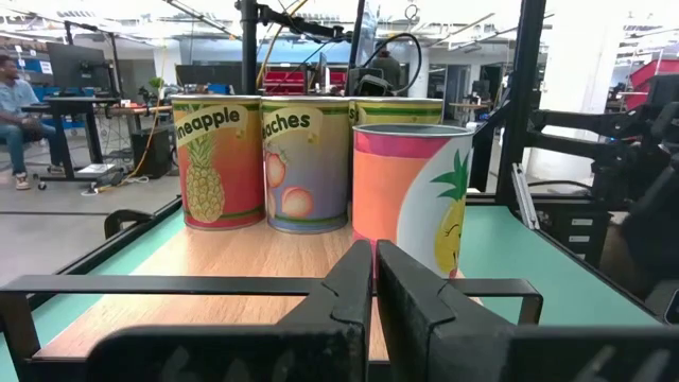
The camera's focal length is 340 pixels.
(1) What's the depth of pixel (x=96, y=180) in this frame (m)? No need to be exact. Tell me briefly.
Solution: Measured from the camera, pixel (x=96, y=180) is 3.9 m away.
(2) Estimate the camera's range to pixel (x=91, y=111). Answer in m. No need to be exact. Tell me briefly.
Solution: The range from the camera to pixel (x=91, y=111) is 4.0 m.
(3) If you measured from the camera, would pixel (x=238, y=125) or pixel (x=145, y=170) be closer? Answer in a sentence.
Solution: Between pixel (x=238, y=125) and pixel (x=145, y=170), the lens is nearest to pixel (x=238, y=125).
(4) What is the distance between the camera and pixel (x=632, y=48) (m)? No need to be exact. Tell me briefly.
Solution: The camera depth at pixel (x=632, y=48) is 4.2 m.
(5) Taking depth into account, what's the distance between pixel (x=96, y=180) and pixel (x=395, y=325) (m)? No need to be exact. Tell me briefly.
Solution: The Euclidean distance from pixel (x=96, y=180) to pixel (x=395, y=325) measures 4.8 m.
